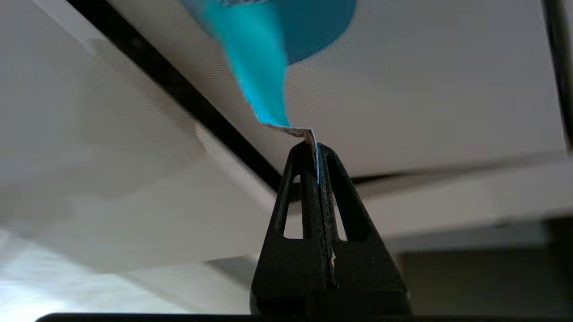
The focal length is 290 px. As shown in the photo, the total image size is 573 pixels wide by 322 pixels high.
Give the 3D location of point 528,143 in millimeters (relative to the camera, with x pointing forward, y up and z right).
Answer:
(137, 10, 116)

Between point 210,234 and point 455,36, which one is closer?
point 455,36

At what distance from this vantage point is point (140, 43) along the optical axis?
0.16m

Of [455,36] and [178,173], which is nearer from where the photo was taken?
[455,36]

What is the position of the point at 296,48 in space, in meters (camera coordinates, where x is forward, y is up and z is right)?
(0.134, 0.054, 0.005)

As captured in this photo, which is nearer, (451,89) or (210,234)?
(451,89)

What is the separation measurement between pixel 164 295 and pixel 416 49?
29.32 inches

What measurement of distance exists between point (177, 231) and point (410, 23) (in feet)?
0.98

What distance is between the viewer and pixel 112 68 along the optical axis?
0.16 meters

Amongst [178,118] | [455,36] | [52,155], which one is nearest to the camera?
[455,36]

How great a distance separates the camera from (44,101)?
19.8cm

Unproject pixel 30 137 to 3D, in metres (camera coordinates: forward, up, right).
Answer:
(0.238, 0.023, -0.213)

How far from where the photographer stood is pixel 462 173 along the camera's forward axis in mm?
164

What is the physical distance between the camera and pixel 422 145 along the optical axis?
157mm

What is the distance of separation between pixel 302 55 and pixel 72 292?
0.66 m

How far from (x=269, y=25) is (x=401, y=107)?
74mm

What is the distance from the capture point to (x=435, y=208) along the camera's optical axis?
0.620 ft

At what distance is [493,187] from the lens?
0.16 meters

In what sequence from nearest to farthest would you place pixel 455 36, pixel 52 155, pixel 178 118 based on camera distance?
pixel 455 36 → pixel 178 118 → pixel 52 155

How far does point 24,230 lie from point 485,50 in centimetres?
64.1

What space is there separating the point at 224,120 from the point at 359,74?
0.09 m

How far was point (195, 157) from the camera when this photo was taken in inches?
8.11

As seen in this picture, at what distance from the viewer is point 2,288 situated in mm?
486
